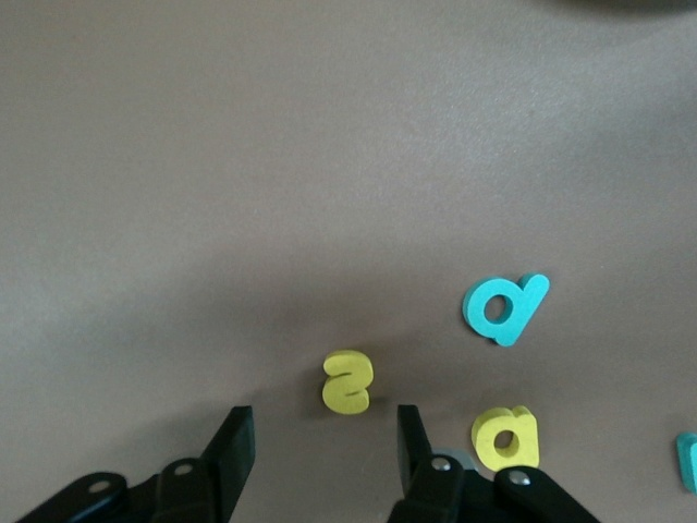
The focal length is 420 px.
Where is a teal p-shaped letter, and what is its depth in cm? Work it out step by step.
Pixel: (524, 296)
Endpoints: (477, 282), (530, 317)
Size in pixels = sqrt((530 - 477)**2 + (317 - 282)**2) = 64 px
Actual size ~ 2.5 cm
Depth = focal length * actual size / size in pixels = 420 * 2.5 / 64 = 16.4 cm
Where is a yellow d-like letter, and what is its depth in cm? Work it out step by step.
Pixel: (499, 420)
Endpoints: (473, 442), (537, 435)
Size in pixels = sqrt((537 - 473)**2 + (442 - 435)**2) = 64 px
Actual size ~ 2.6 cm
Depth = focal length * actual size / size in pixels = 420 * 2.6 / 64 = 17.1 cm
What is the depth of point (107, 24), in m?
0.166
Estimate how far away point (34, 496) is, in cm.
18.8
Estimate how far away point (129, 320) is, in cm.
17.8
